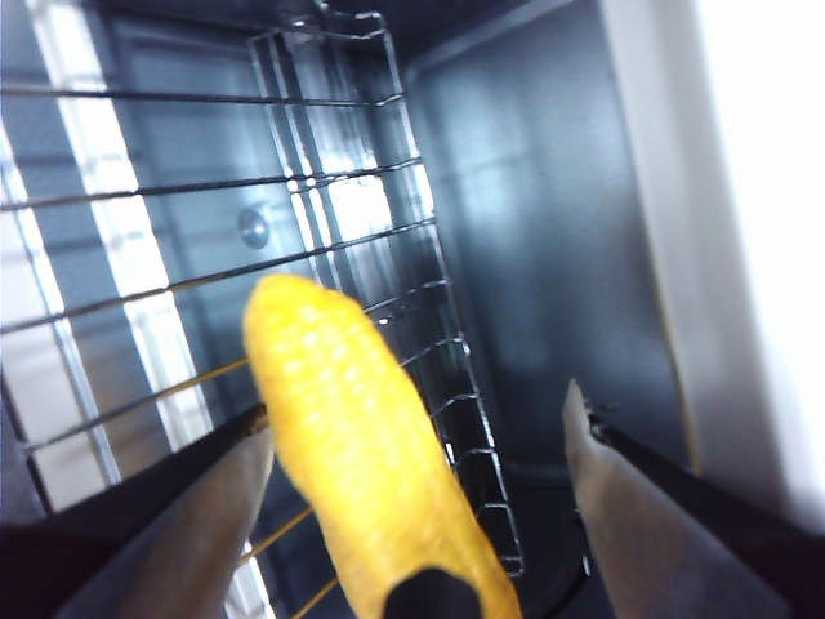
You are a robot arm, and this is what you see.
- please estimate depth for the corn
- roughly 13.4 cm
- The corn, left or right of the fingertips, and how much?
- left by 1.5 cm
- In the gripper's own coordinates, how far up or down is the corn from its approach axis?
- down by 0.5 cm
